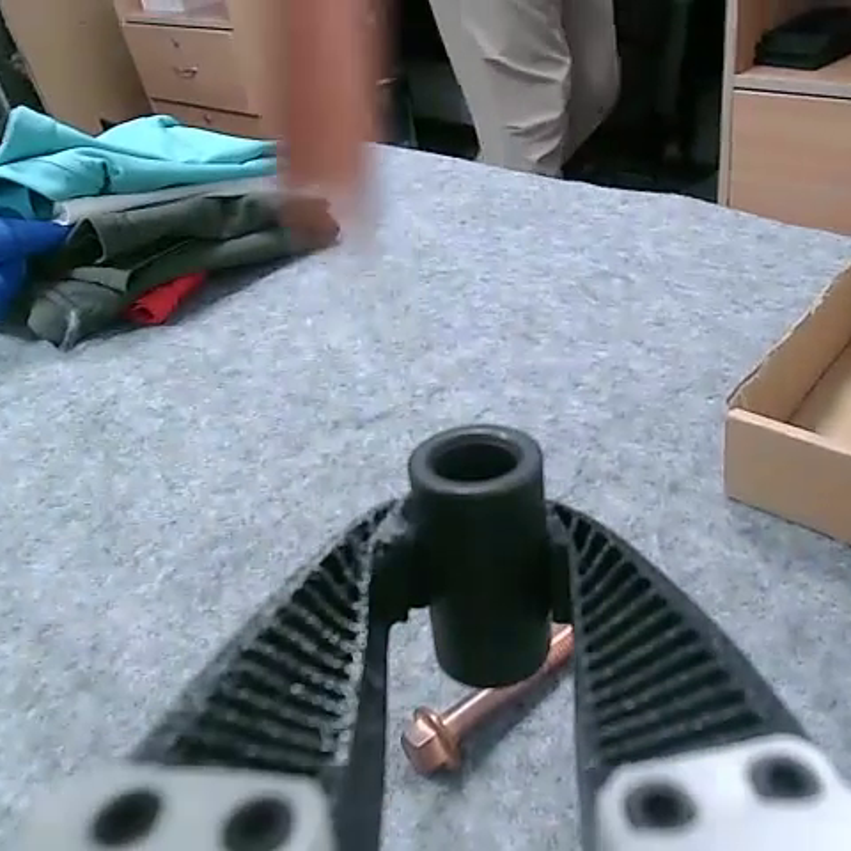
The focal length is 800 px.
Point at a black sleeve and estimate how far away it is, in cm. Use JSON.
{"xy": [477, 555], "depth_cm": 11.9}
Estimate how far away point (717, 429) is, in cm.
33.6
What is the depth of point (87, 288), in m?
0.458
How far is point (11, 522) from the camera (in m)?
0.342
